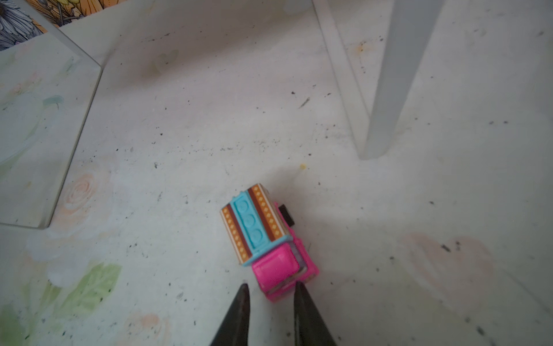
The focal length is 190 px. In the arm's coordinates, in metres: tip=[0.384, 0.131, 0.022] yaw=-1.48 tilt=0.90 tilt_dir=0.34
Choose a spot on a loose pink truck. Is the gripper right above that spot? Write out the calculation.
Loose pink truck: at (260, 227)
Going straight down, the gripper lands at: (269, 293)
Gap right in the picture ≈ 0.001 m
Gap up in the picture ≈ 0.026 m
Picture right, in the arm's axes = (cos(yaw), sin(yaw)) = (cos(-1.48), sin(-1.48)) = (0.091, -0.996)
Picture up, in the arm's axes = (-sin(yaw), cos(yaw)) = (0.996, 0.091)
Move = gap right × picture right + gap up × picture up = 0.001 × (0.091, -0.996) + 0.026 × (0.996, 0.091) = (0.026, 0.001) m
New position = tip + move = (0.384, 0.131) + (0.026, 0.001) = (0.410, 0.132) m
Length of the move = √(0.026² + 0.001²) = 0.026 m
Lined up (within 0.02 m)? 0.026 ≥ 0.02, so no
